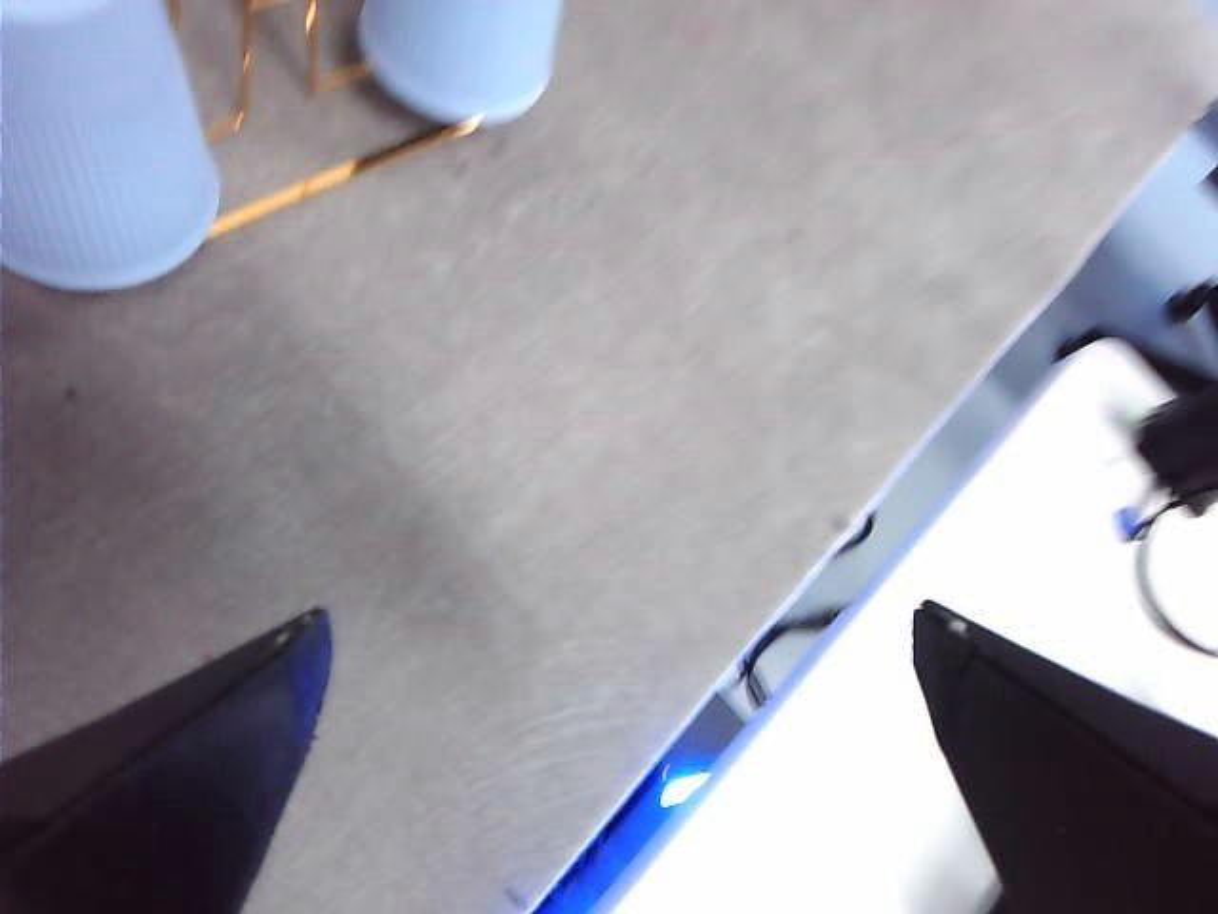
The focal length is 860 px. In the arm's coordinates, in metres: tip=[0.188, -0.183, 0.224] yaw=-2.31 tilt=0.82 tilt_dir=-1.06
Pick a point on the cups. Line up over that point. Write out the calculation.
Cups: pixel (96, 155)
Spot straight below the gripper: (441, 751)
Offset right in the picture ~ -0.123 m
Offset up in the picture ~ 0.152 m
Picture right, in the arm's axes = (cos(yaw), sin(yaw)) = (cos(-2.31), sin(-2.31)) = (-0.674, -0.739)
Picture up, in the arm's axes = (-sin(yaw), cos(yaw)) = (0.739, -0.674)
Move = offset right * picture right + offset up * picture up = -0.123 * (-0.674, -0.739) + 0.152 * (0.739, -0.674) = (0.195, -0.012) m
Target = tip + move = (0.188, -0.183) + (0.195, -0.012) = (0.383, -0.195) m
Length of the move = sqrt(0.195**2 + (-0.012)**2) = 0.195 m
Lined up to begin with (within 0.02 m)? 0.195 >= 0.02, so no
